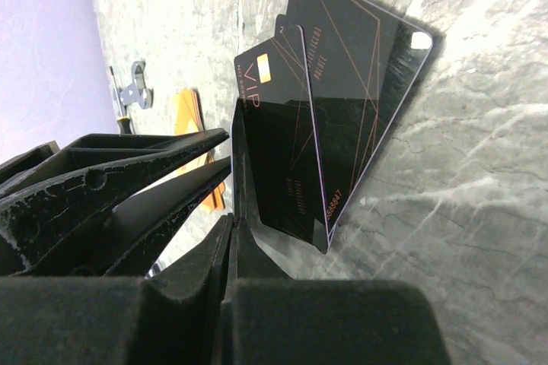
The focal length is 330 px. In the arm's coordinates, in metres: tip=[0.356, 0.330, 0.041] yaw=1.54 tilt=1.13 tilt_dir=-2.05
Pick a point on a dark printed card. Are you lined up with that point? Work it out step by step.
Dark printed card: at (272, 74)
Going straight down, the gripper lands at: (276, 210)
Offset right in the image ~ -0.006 m
Offset up in the image ~ 0.062 m
Image right, in the arm's axes = (cos(yaw), sin(yaw)) = (cos(1.54), sin(1.54)) = (0.031, 1.000)
Image up, in the arm's axes = (-sin(yaw), cos(yaw)) = (-1.000, 0.031)
Move = offset right * image right + offset up * image up = -0.006 * (0.031, 1.000) + 0.062 * (-1.000, 0.031) = (-0.062, -0.004) m
New position = tip + move = (0.356, 0.330) + (-0.062, -0.004) = (0.294, 0.326) m
Length of the move = sqrt((-0.062)**2 + (-0.004)**2) = 0.062 m
Lined up (within 0.02 m)? 0.062 >= 0.02, so no
